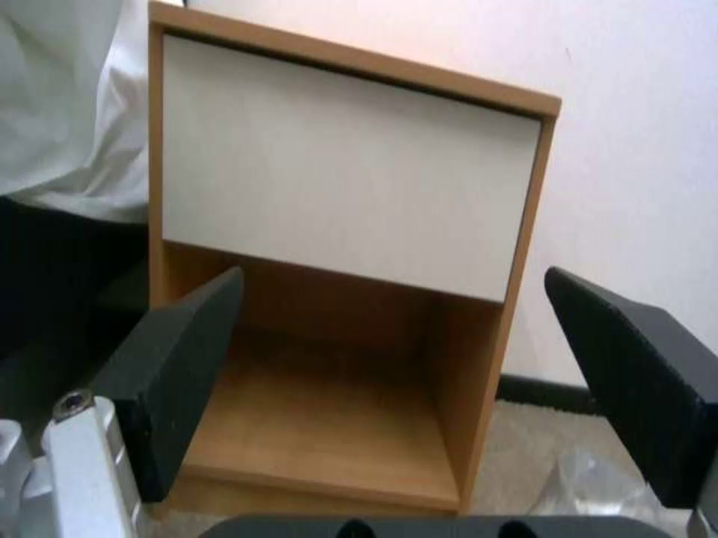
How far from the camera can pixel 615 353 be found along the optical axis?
0.09 metres

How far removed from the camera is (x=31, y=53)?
20.4cm

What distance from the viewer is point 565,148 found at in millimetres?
678

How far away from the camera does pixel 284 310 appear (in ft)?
2.34

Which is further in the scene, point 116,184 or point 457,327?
point 457,327

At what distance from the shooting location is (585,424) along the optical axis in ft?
2.54

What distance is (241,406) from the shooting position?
0.54m

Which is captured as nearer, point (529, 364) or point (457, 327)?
point (457, 327)

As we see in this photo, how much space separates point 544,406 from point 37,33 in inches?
34.88

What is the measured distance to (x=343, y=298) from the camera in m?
0.71

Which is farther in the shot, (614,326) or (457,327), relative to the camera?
(457,327)

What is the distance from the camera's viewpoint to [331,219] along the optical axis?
1.202ft

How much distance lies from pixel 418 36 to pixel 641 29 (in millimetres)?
394

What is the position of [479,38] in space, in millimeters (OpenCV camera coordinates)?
(208, -304, 637)

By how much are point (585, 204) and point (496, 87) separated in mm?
487

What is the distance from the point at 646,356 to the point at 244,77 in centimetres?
33.4

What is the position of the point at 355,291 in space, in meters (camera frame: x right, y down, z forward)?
(-0.009, 0.032, 0.705)

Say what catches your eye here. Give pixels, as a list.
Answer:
- garbage bag [591, 478]
